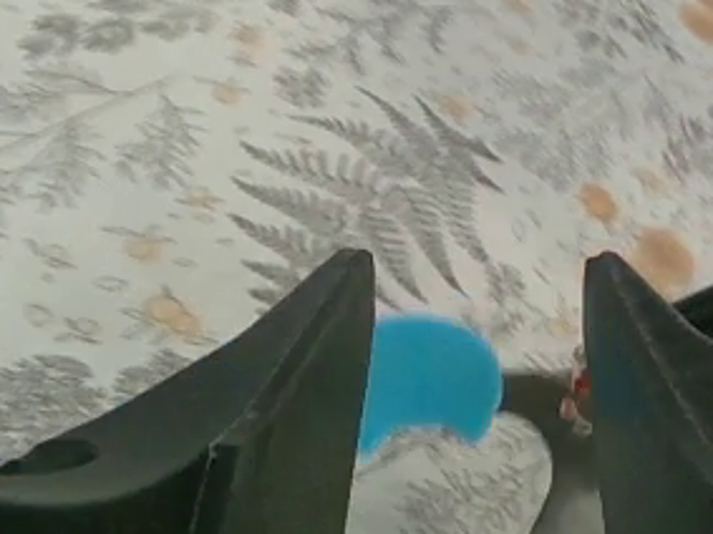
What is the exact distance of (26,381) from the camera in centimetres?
29.2

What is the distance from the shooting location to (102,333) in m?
0.309

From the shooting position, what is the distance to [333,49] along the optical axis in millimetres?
438

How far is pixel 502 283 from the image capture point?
1.261 ft

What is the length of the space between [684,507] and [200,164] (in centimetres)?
30.9

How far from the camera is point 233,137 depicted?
1.248 ft

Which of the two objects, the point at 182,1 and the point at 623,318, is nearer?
the point at 623,318

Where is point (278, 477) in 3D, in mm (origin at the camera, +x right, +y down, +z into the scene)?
(-6, 18, 88)

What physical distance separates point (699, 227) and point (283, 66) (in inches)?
8.30

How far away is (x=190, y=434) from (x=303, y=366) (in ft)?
0.061

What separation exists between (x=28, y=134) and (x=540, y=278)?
0.646 ft

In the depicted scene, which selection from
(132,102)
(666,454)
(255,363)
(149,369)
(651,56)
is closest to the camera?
(666,454)

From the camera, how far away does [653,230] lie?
0.442 m

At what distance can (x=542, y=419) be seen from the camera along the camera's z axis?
1.146 ft

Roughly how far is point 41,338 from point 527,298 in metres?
0.178

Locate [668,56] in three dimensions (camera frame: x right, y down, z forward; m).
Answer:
(0.185, -0.124, 0.556)

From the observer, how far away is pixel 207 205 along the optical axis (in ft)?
1.163

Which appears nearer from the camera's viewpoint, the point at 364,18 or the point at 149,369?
the point at 149,369

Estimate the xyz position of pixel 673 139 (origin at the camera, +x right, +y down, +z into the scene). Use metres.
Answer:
(0.168, -0.067, 0.500)

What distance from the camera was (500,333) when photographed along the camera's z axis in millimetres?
367

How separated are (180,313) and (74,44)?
0.411 ft

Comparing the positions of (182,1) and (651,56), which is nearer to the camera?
(182,1)

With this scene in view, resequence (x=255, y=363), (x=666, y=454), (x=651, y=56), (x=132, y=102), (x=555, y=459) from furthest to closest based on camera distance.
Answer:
(x=651, y=56) → (x=132, y=102) → (x=555, y=459) → (x=255, y=363) → (x=666, y=454)
